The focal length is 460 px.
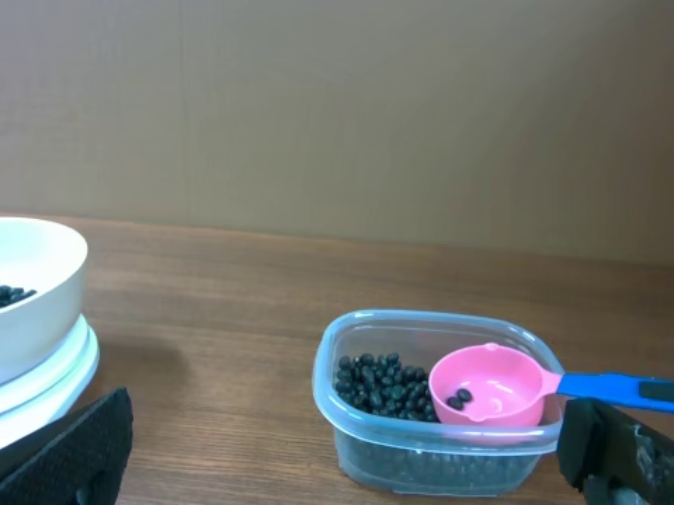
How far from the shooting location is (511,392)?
0.304 meters

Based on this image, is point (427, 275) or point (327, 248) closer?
point (427, 275)

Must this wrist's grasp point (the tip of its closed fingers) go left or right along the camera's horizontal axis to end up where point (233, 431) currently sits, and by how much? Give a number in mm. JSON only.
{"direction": "left", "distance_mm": 76}

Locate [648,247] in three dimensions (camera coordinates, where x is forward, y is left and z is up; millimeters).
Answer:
(625, -441, 7)

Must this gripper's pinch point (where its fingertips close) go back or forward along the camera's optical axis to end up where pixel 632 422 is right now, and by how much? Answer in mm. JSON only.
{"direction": "back", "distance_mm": 18}

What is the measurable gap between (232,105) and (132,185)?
0.180 m

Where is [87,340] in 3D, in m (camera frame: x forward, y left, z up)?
(0.358, 0.193, -0.068)

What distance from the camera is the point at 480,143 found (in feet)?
1.890

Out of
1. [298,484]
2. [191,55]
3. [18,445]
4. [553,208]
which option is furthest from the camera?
[553,208]

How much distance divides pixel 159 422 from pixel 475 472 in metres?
0.217

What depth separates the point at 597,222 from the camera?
2.010 feet

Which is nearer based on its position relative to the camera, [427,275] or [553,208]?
[427,275]

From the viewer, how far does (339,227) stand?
24.98 inches

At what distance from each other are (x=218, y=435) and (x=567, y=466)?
27.2 centimetres

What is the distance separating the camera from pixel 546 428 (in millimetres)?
244

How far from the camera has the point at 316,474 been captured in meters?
0.296

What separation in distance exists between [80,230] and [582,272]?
658 mm

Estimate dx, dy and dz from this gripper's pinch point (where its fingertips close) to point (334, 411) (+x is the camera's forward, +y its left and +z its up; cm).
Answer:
(15.7, 0.4, -5.3)

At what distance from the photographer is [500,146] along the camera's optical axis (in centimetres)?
57.7

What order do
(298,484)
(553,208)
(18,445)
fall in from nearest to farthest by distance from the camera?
(18,445), (298,484), (553,208)

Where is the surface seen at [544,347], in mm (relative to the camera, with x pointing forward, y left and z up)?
(312, -145, -66)

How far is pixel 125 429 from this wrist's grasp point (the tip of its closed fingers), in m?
0.047

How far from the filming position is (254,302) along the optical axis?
18.68 inches

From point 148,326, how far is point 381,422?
0.896ft

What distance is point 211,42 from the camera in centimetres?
54.1

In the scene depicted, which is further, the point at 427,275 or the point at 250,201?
the point at 250,201

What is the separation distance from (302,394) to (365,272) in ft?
0.723
